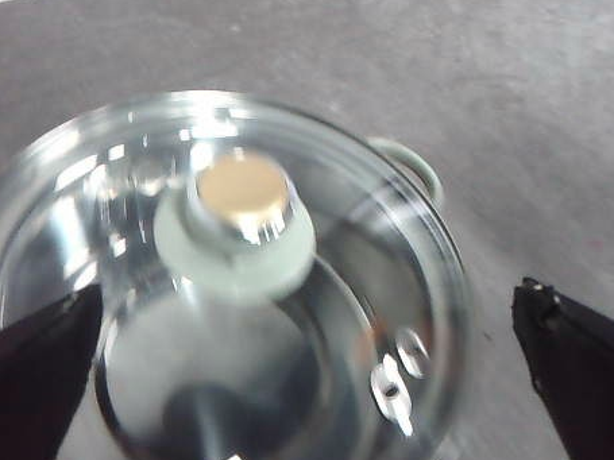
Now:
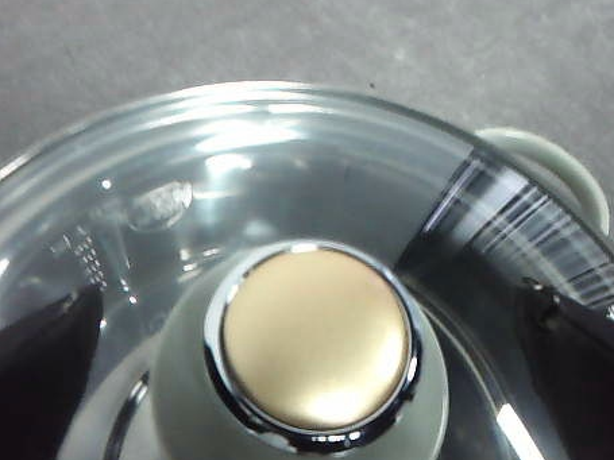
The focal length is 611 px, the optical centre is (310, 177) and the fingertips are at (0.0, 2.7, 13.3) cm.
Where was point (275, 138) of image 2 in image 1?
[233, 133]
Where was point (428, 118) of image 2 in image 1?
[334, 126]
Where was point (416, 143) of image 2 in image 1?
[325, 143]
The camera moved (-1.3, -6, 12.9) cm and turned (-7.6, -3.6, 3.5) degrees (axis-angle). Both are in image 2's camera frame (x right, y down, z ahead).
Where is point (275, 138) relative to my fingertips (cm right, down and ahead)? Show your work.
Match in image 1: (233, 133)
Lens distortion: small
Without the rotation = (233, 133) rotated by (7.6, 3.6, -3.5) degrees = (266, 55)
Disparity in y = 55 - 138 = -83 px
Pixels from centre = 55 - 177 = -122 px
Depth = (focal length · move down - pixels from centre · move ahead) / disparity = (611 · (-6) - (-122) · 12.9) / (-83) = (-3666 - (-1573.8)) / (-83) = -2092.2 / (-83) = 25.2 cm
Right of the camera = (x - centre x) · depth / focal length = (275 - 310) · 25.2 / 611 = -1.4 cm
Down from the camera = (y - centre y) · depth / focal length = (138 - 177) · 25.2 / 611 = -1.6 cm
Offset = (right, down, depth) - fingertips = (-1.4, -1.6, 25.2) - (0.0, 2.7, 13.3) = (-1.4, -4.3, 11.9) cm
Would the fingertips close on that exact spot? no
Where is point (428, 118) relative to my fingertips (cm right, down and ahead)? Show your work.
Match in image 1: (334, 126)
Lens distortion: small
Without the rotation = (334, 126) rotated by (7.6, 3.6, -3.5) degrees = (368, 40)
Disparity in y = 40 - 118 = -78 px
Pixels from centre = 40 - 177 = -137 px
Depth = (focal length · move down - pixels from centre · move ahead) / disparity = (611 · (-6) - (-137) · 12.9) / (-78) = (-3666 - (-1767.3)) / (-78) = -1898.7 / (-78) = 24.3 cm
Right of the camera = (x - centre x) · depth / focal length = (428 - 310) · 24.3 / 611 = 4.7 cm
Down from the camera = (y - centre y) · depth / focal length = (118 - 177) · 24.3 / 611 = -2.3 cm
Offset = (right, down, depth) - fingertips = (4.7, -2.3, 24.3) - (0.0, 2.7, 13.3) = (4.7, -5.0, 11.0) cm
Would the fingertips close on that exact spot? no
